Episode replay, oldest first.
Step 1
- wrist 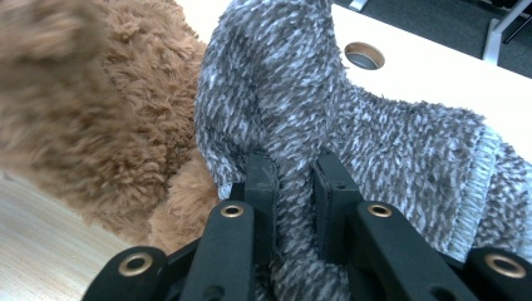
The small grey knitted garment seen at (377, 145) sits 11.0 cm from the camera.
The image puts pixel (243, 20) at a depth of 8.6 cm.
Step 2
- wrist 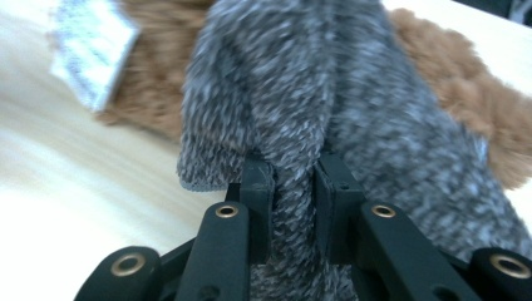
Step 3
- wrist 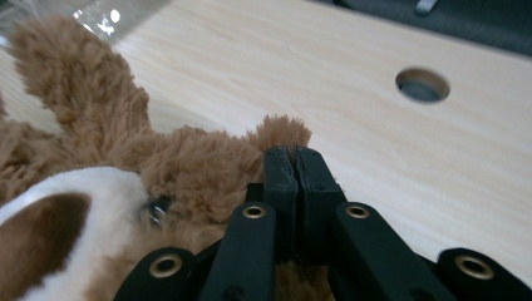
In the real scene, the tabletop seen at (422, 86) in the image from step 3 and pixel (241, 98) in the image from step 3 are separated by 18.1 cm, point to point.
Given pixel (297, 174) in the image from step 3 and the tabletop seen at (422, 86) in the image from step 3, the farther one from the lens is the tabletop seen at (422, 86) in the image from step 3.
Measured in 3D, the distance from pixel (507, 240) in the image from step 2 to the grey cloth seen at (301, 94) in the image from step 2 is 9.2 cm.
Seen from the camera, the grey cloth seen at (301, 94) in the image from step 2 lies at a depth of 8.8 cm.
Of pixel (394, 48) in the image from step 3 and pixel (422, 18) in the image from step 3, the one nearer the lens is pixel (394, 48) in the image from step 3.
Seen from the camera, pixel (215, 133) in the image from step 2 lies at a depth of 9.5 cm.
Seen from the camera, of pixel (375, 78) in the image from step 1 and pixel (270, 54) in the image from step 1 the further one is pixel (375, 78) in the image from step 1.
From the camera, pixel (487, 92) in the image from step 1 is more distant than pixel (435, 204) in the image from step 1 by 22.4 cm.
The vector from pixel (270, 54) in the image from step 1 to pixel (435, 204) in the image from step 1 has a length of 7.7 cm.
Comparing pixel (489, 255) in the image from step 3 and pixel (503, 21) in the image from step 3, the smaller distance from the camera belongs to pixel (489, 255) in the image from step 3.
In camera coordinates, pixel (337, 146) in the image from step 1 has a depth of 10.3 cm.
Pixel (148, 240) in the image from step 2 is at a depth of 17.0 cm.
